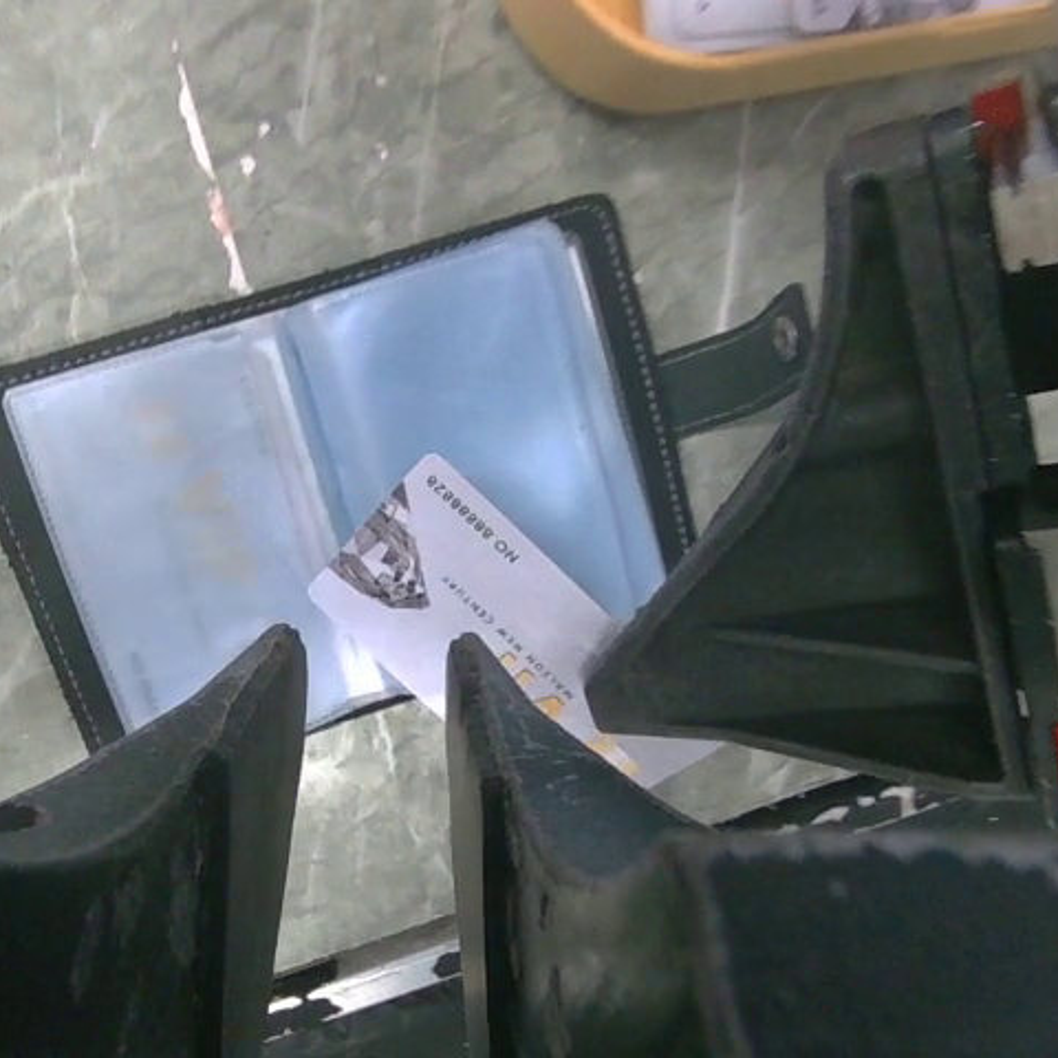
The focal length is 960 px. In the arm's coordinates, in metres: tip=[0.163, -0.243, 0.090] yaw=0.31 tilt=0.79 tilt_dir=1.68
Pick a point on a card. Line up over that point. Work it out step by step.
Card: at (439, 574)
Spot straight below the gripper: (327, 571)
Gap right in the image ≈ 0.025 m
Gap up in the image ≈ 0.000 m
Image right, in the arm's axes = (cos(yaw), sin(yaw)) = (cos(0.31), sin(0.31)) = (0.952, 0.305)
Image up, in the arm's axes = (-sin(yaw), cos(yaw)) = (-0.305, 0.952)
Move = gap right · image right + gap up · image up = 0.025 · (0.952, 0.305) + 0.000 · (-0.305, 0.952) = (0.024, 0.008) m
New position = tip + move = (0.163, -0.243) + (0.024, 0.008) = (0.187, -0.235) m
Distance to move = √(0.024² + 0.008²) = 0.025 m
Lined up to begin with (within 0.02 m)? 0.025 ≥ 0.02, so no
